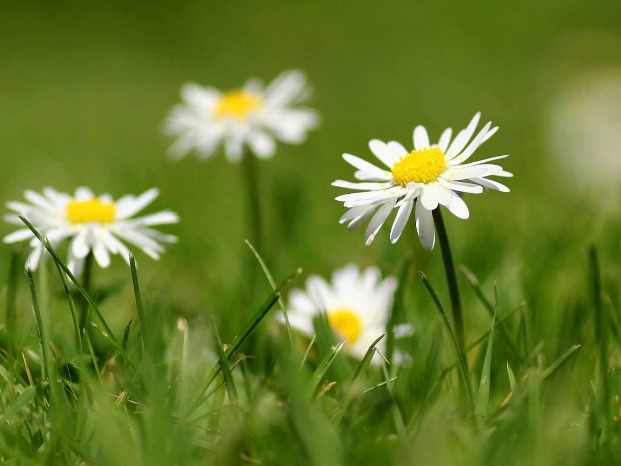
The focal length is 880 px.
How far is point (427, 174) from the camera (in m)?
0.117
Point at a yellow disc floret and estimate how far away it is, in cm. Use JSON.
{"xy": [419, 166], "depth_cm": 11.6}
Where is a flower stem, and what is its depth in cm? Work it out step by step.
Location: (450, 275)
Opposite edges: (438, 207), (462, 347)
Size in the image = √((462 − 438)² + (347 − 207)²) = 142 px
Real size ≈ 1.9 cm
Depth = focal length × real size / size in the image = 880 × 1.9 / 142 = 11.8 cm
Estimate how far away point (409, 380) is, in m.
0.122
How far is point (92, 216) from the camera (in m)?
0.134
